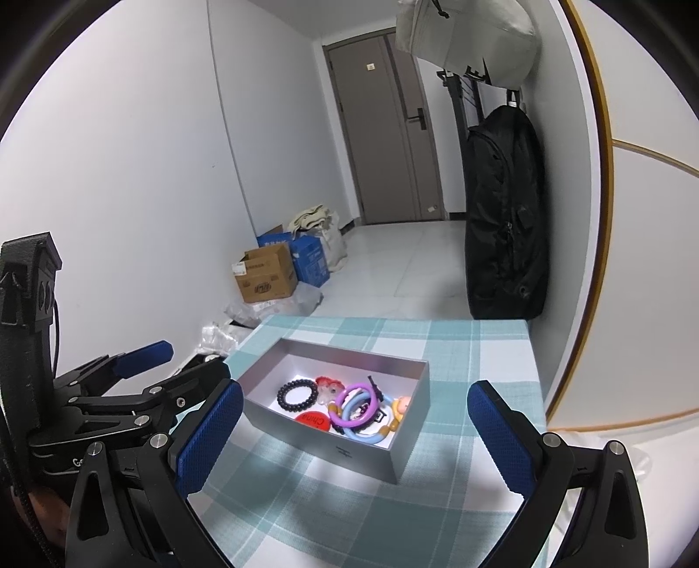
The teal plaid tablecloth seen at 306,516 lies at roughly 17.3 cm from the camera.
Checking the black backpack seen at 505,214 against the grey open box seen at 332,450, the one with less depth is the grey open box.
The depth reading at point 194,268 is 106.2 cm.
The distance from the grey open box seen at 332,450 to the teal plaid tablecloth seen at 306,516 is 6.8 cm.
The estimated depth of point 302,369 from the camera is 32.7 cm.
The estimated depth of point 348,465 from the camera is 20.4 cm.
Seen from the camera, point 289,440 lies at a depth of 23.6 cm.
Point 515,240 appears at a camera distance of 39.4 cm.
